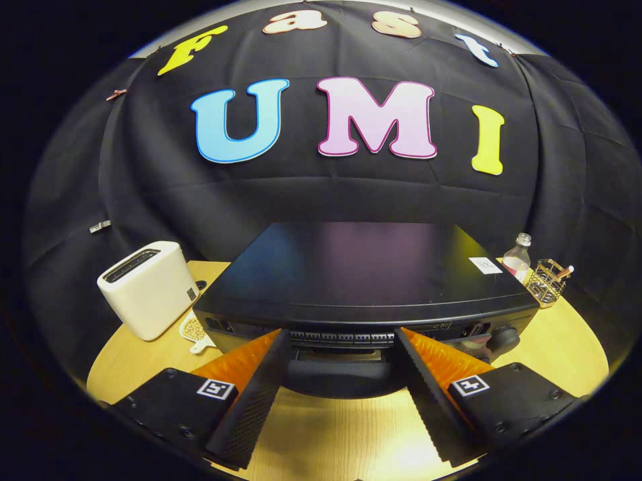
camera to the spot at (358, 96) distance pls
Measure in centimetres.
~50.7 centimetres

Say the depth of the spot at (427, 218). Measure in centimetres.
~65.4 centimetres

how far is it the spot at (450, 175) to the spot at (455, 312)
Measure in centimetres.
~63.2 centimetres

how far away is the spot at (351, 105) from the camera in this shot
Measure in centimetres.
~52.1 centimetres

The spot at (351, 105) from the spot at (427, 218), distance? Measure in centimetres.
~47.6 centimetres

